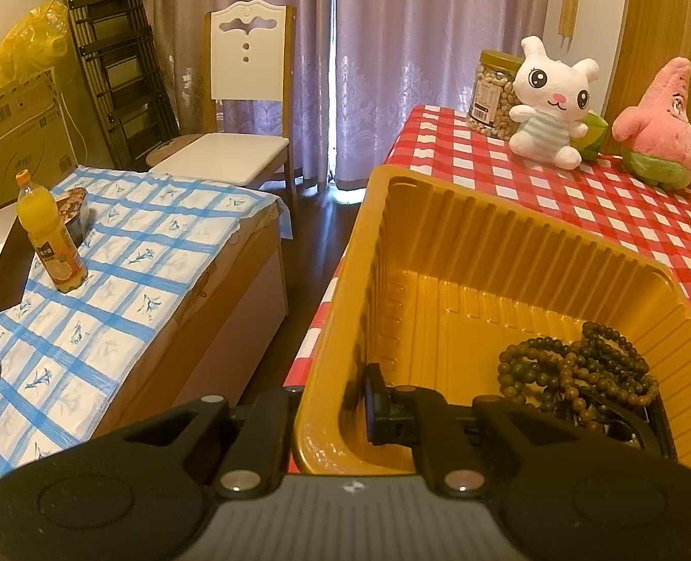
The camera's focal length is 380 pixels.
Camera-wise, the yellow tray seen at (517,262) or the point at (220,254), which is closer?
the yellow tray seen at (517,262)
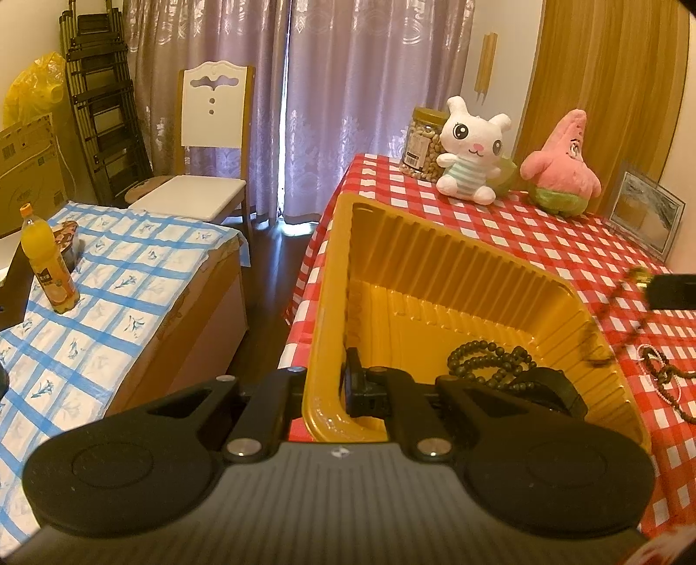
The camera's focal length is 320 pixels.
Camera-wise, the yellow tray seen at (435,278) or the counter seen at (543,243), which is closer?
the yellow tray
